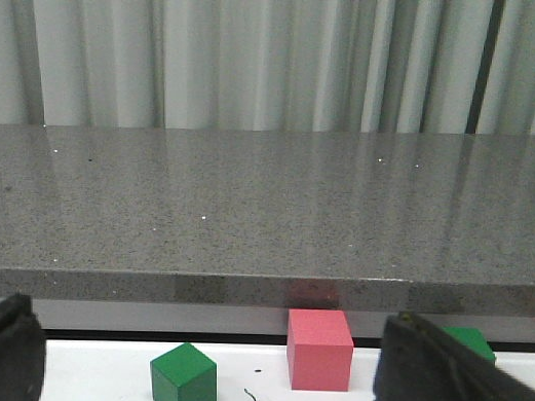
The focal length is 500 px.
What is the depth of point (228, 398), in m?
0.521
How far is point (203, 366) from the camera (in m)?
0.491
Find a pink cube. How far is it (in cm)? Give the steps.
Position in the image: (320, 347)
Opposite edges: (319, 310), (319, 390)
Size in pixels = 390 − 310 = 80 px
True size ≈ 8.3 cm
Depth = focal length × true size ÷ size in pixels = 500 × 8.3 ÷ 80 = 51.9 cm
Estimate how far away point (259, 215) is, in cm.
71.0
